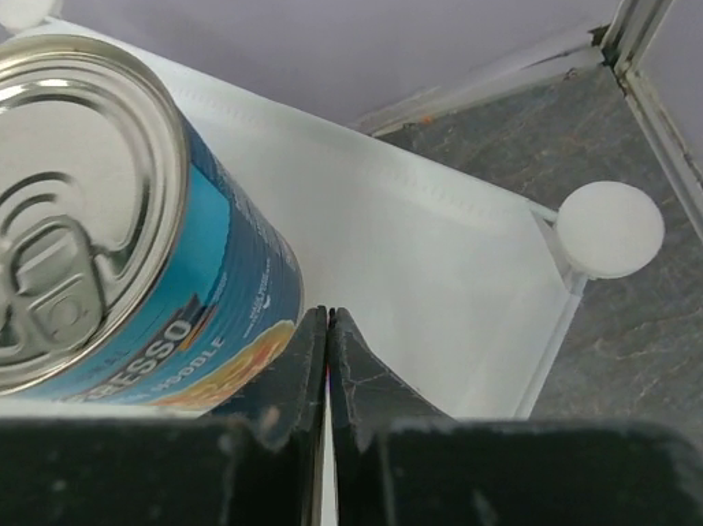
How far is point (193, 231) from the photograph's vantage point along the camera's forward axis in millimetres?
114

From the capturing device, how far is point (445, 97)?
0.58 m

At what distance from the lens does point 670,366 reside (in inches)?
18.39

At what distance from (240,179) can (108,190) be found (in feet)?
0.39

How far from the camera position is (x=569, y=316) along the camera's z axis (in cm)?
19.2

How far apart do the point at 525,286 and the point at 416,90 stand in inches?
16.54

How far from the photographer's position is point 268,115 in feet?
0.77

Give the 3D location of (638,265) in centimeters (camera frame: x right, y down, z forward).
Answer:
(10.0, 0.1, 18.8)

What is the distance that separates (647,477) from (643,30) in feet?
2.10

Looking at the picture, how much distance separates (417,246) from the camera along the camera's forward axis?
0.21 metres

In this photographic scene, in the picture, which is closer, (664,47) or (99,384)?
(99,384)

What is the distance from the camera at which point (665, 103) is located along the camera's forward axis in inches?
22.72

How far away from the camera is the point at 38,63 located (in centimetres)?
12.4

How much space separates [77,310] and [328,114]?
0.47 meters

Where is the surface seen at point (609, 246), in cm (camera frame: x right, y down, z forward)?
(9.1, -0.6, 19.1)

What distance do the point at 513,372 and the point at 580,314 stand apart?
0.34 meters

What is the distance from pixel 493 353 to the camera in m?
0.19

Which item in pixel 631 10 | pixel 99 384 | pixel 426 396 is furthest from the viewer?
pixel 631 10

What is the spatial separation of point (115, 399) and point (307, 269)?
95mm

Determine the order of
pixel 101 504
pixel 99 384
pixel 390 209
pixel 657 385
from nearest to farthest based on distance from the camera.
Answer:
pixel 101 504 → pixel 99 384 → pixel 390 209 → pixel 657 385

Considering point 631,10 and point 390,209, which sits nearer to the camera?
point 390,209

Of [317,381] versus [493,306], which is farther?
[493,306]

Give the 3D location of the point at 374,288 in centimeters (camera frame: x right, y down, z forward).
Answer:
(0.9, 1.0, 20.6)
